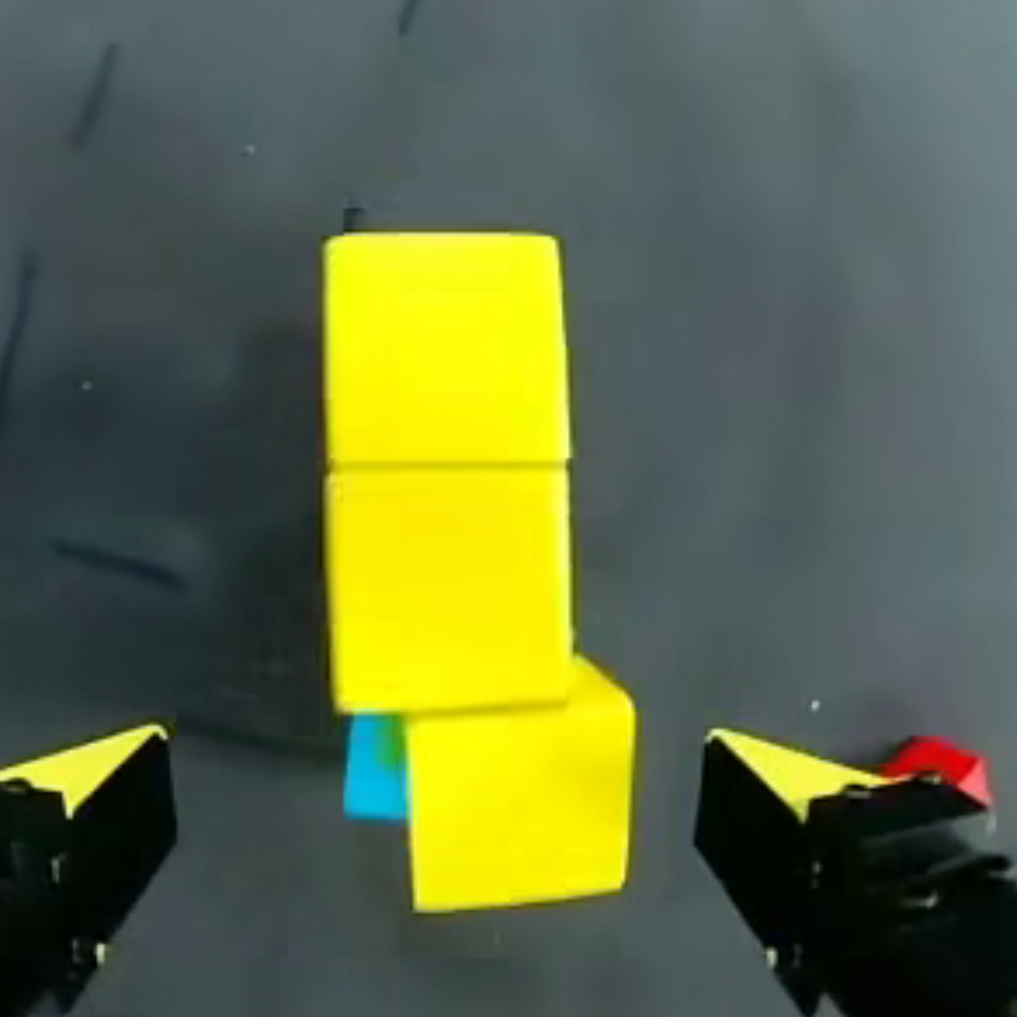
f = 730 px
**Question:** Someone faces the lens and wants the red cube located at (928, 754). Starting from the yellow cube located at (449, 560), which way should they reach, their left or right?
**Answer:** left

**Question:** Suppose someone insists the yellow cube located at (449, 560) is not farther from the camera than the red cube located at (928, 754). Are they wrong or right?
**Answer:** right

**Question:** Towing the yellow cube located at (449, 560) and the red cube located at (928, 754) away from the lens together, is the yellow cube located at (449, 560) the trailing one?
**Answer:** yes

